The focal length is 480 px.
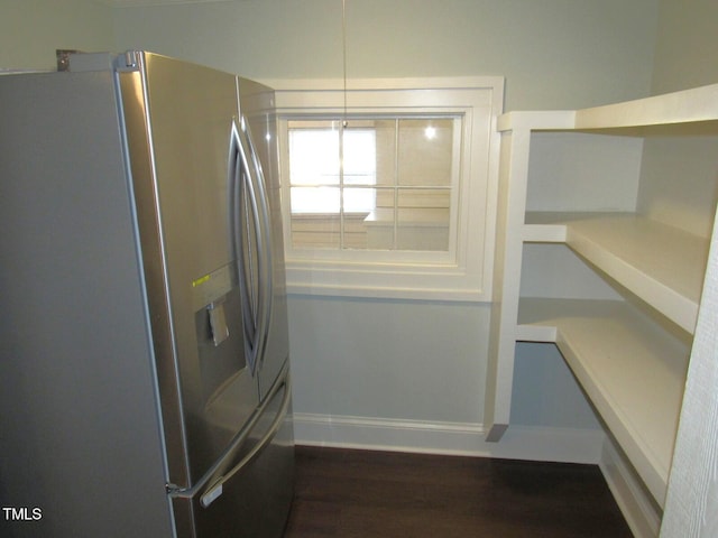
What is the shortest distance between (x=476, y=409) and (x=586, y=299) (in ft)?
2.45

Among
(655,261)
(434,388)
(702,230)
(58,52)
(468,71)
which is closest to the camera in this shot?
(58,52)

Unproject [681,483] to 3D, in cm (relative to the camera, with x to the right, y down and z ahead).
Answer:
(53, 35, 79)

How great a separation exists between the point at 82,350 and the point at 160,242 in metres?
0.36

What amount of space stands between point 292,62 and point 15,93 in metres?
1.27

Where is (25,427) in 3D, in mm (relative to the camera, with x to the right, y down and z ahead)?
(-866, 412, 1255)

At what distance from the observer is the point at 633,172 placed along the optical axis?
204cm

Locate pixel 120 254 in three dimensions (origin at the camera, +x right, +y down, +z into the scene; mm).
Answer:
(-546, -32, 1106)

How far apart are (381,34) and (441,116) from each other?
0.43 metres

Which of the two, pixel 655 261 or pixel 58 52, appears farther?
pixel 655 261

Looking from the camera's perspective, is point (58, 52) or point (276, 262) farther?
point (276, 262)

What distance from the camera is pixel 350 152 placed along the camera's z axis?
89.1 inches

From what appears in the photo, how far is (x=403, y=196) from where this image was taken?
2285mm

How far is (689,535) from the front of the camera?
754 millimetres

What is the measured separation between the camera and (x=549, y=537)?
194cm

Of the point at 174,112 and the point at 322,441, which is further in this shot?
the point at 322,441

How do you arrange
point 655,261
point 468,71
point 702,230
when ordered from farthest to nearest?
point 468,71
point 702,230
point 655,261

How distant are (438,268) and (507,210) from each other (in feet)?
1.69

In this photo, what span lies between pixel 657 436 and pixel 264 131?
4.61 feet

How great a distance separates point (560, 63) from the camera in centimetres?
197

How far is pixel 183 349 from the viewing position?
1182mm

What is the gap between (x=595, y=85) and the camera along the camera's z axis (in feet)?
6.46

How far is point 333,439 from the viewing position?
8.32 feet
